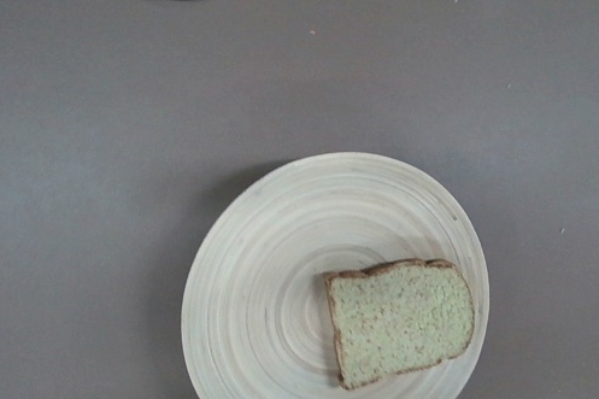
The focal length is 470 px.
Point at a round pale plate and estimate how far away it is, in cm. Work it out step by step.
Position in the image: (322, 215)
Endpoints: (182, 310), (487, 310)
Span in pixels = 487 − 182 = 305 px
Real span ≈ 29.8 cm
Depth = focal length × real span ÷ span in pixels = 470 × 29.8 ÷ 305 = 45.9 cm
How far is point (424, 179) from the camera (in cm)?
43.7
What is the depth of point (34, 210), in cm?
37.3
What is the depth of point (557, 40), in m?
0.51
